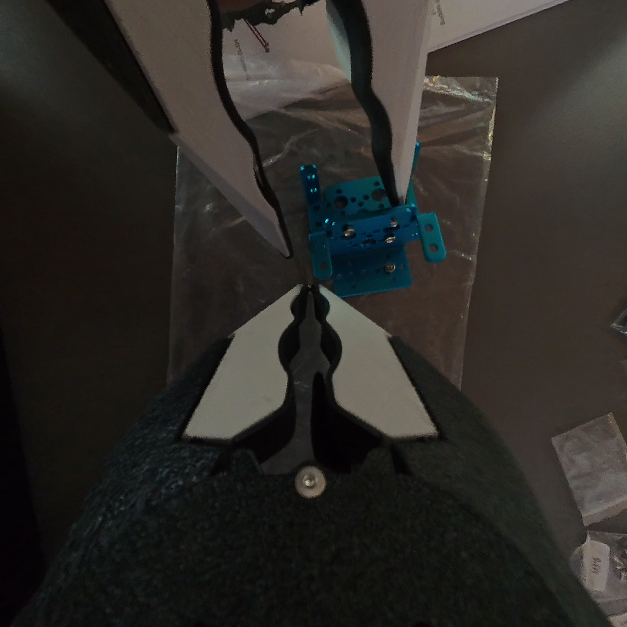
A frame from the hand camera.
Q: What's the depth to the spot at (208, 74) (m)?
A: 0.076 metres
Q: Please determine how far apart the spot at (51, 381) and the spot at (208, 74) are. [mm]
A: 190 millimetres
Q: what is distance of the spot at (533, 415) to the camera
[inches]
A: 6.2 inches
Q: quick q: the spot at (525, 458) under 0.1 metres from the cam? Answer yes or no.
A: no
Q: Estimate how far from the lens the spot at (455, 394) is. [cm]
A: 7.4 centimetres
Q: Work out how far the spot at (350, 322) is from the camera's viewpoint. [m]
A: 0.103 metres
